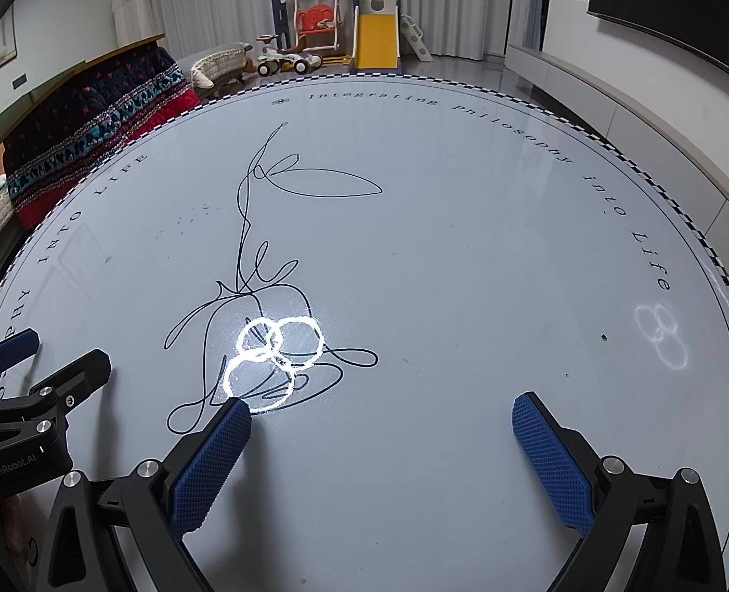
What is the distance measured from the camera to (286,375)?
12.3 cm

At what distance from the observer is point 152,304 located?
0.151 metres

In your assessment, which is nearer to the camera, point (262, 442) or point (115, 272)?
point (262, 442)

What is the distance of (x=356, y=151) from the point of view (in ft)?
0.781

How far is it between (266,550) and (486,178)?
247 mm

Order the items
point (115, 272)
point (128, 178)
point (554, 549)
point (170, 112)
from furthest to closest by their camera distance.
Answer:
point (170, 112) → point (128, 178) → point (115, 272) → point (554, 549)

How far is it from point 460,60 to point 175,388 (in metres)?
3.730

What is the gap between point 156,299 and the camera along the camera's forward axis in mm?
153

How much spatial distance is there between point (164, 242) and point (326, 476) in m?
0.179

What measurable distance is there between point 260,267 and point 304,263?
0.024 meters

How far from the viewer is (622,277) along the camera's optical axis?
14.6 centimetres

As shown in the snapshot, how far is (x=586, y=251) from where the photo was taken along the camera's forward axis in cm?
16.0

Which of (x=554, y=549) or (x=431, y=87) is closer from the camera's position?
(x=554, y=549)

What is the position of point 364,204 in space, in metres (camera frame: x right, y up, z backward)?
(0.000, 0.056, -0.191)

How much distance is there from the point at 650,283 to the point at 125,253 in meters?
0.358

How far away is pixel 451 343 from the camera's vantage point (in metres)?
0.128

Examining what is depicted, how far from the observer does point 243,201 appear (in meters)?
0.203

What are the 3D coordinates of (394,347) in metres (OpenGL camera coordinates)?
(0.012, -0.021, -0.128)

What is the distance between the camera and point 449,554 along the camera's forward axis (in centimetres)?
7.7

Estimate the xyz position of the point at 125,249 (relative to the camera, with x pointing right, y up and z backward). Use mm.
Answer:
(-176, 36, -185)

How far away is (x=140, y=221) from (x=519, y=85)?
289.8cm

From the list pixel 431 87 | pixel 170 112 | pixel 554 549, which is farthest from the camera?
pixel 170 112

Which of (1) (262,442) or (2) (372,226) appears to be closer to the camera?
(1) (262,442)
